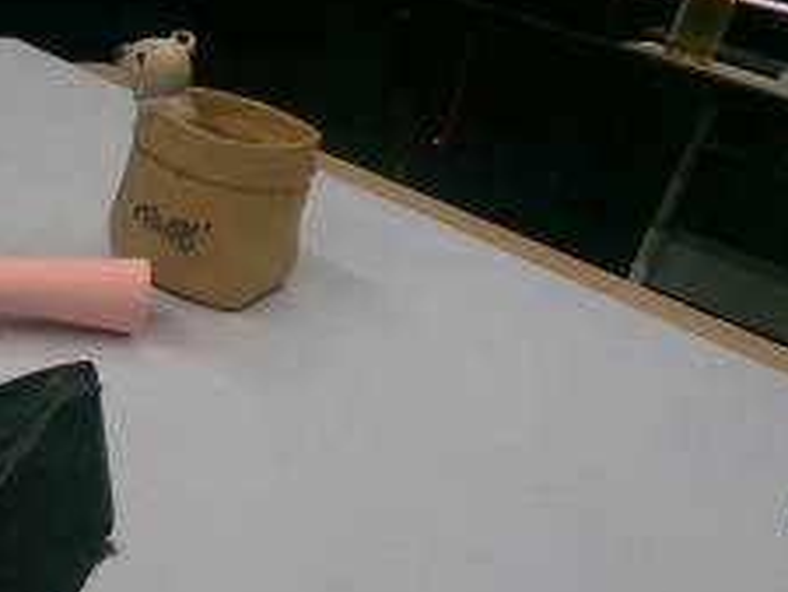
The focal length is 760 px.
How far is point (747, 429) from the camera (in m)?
0.356
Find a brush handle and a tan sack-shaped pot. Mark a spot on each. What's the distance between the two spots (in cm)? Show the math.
Brush handle: at (82, 292), depth ≈ 28.2 cm
Tan sack-shaped pot: at (211, 190), depth ≈ 30.9 cm
Offset in the image plane ≈ 6.0 cm
Depth offset = 30.9 - 28.2 = 2.7 cm
Distance = √(offset in the image plane² + depth offset²) = √(6.0² + 2.7²) = 6.6 cm
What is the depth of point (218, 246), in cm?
32.0
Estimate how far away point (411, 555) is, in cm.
23.2
